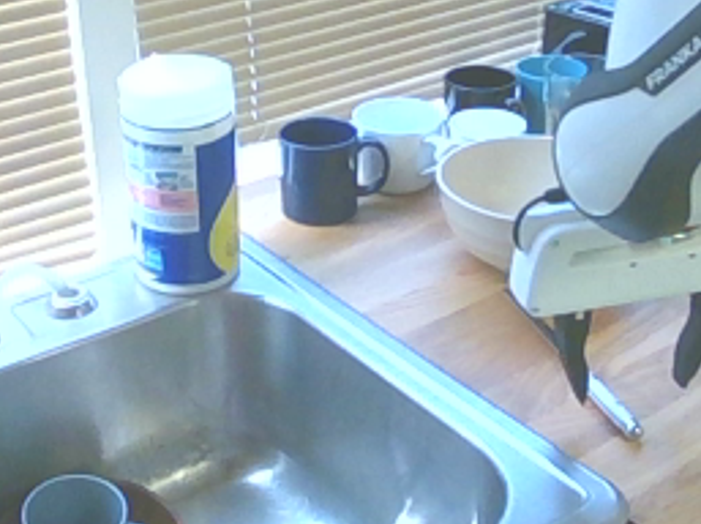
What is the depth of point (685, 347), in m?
0.82
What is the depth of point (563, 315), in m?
0.78
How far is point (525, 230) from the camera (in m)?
0.76
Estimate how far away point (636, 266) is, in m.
0.76
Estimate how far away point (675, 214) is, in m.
0.58
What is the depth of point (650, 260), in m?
0.76
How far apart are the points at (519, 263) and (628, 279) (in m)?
0.08
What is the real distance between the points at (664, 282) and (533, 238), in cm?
10.9
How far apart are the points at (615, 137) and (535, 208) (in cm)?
17.1
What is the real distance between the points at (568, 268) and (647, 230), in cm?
17.1
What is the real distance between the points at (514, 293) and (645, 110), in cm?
24.6
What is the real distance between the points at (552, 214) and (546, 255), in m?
0.03
